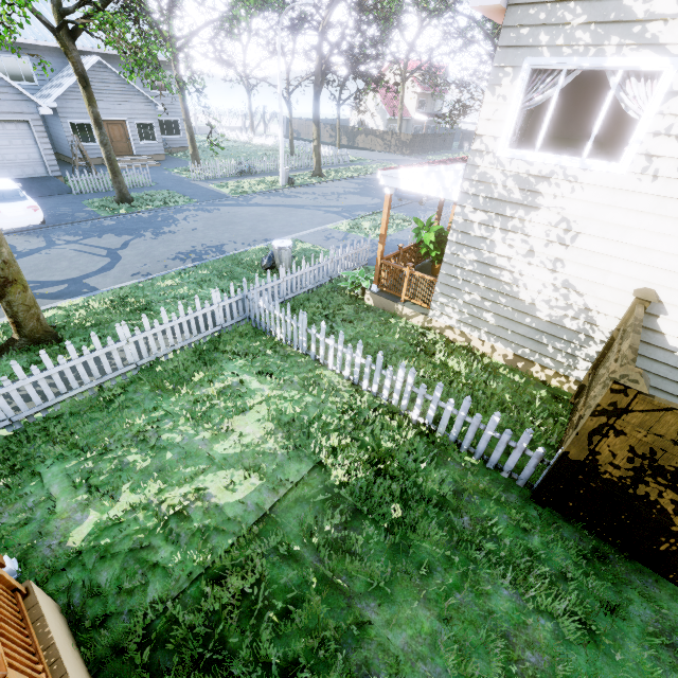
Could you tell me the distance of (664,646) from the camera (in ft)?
12.4

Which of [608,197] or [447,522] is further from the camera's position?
[608,197]

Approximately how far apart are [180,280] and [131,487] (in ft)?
23.8

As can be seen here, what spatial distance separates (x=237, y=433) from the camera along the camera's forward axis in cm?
576

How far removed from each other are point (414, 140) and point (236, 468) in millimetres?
43510

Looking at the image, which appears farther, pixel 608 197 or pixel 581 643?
pixel 608 197

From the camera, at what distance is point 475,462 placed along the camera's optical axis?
18.5 feet

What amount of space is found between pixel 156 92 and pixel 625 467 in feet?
115

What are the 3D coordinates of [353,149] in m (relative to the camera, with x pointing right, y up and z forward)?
(1.73, 22.91, 41.06)

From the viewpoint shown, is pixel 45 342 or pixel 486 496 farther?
pixel 45 342

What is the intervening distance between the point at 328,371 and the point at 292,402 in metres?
1.15

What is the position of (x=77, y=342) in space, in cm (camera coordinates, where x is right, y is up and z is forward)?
(-591, -8, 768)

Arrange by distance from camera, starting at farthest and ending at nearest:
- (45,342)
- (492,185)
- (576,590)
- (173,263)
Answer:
(173,263) > (45,342) > (492,185) > (576,590)

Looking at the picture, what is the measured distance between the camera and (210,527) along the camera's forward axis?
14.7ft

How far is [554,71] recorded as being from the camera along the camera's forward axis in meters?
5.42

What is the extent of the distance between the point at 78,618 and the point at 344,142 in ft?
164

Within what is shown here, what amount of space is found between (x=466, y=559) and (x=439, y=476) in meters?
1.16

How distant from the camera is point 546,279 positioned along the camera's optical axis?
6.56m

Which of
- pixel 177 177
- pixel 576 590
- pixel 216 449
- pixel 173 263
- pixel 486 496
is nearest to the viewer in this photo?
pixel 576 590

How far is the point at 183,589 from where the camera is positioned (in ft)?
12.9

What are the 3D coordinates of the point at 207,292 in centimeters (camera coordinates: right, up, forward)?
(-387, 135, 994)

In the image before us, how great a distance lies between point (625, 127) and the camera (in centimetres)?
752

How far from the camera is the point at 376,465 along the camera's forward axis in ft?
18.0
